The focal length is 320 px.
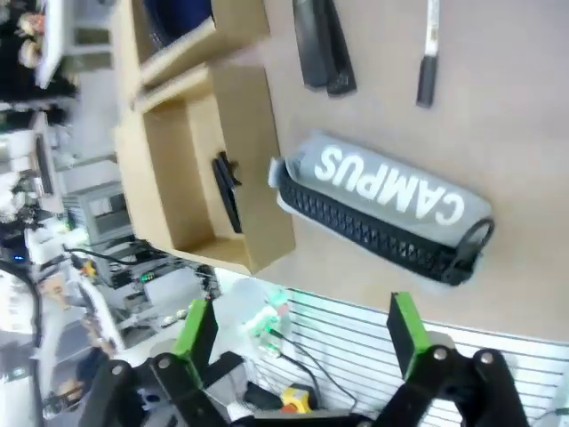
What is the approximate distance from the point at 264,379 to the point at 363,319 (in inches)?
17.82

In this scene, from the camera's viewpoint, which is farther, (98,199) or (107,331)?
(107,331)

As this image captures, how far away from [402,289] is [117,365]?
0.32m

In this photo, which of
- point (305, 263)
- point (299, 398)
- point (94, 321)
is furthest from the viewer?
point (94, 321)

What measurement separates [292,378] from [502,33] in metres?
0.83

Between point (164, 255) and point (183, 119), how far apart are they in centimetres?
192.1

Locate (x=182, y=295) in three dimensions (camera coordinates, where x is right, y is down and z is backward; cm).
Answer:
(-78.4, 58.8, -232.7)

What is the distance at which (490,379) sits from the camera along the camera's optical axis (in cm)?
7.8

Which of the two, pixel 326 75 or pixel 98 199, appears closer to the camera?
pixel 326 75

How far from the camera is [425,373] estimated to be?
0.09 metres

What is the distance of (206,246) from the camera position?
494 mm

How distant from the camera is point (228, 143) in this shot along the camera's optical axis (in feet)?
1.10

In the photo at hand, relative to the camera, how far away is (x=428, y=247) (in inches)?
8.76

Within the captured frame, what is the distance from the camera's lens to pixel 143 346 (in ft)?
1.72

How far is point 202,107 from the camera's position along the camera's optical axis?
46.4 cm

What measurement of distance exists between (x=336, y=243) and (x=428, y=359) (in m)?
0.30

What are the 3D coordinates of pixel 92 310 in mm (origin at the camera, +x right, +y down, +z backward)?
(-1613, 767, -2268)

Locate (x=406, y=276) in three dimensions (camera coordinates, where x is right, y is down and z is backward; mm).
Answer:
(137, 64, -338)

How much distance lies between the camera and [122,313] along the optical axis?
2096 mm

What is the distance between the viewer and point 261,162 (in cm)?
37.3

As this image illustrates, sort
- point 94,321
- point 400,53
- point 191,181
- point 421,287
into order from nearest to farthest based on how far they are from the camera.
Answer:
1. point 400,53
2. point 421,287
3. point 191,181
4. point 94,321

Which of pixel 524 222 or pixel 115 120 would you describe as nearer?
pixel 524 222

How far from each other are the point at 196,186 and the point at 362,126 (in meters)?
0.30
